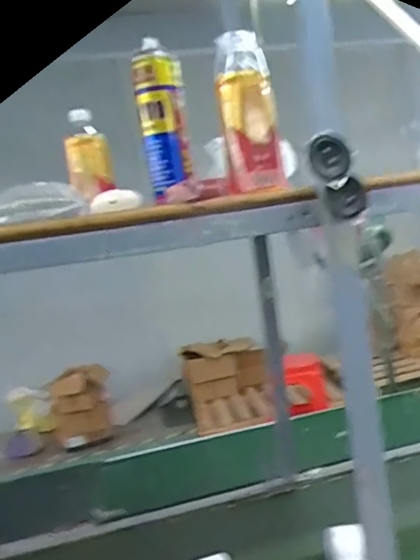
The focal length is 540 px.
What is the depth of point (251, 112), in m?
0.62
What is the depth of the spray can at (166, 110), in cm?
71.7
